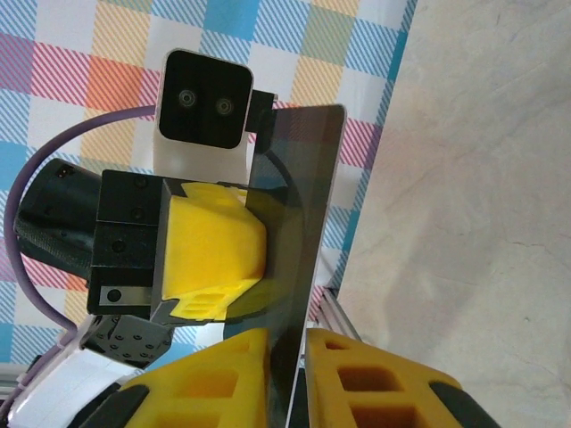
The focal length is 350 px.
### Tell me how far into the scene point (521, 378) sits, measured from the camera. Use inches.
10.7 inches

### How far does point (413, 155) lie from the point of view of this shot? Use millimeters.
491 millimeters

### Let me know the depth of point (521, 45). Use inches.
13.1 inches

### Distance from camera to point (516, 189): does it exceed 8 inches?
Yes

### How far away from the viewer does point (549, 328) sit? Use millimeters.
257 millimeters

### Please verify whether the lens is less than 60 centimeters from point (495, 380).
Yes

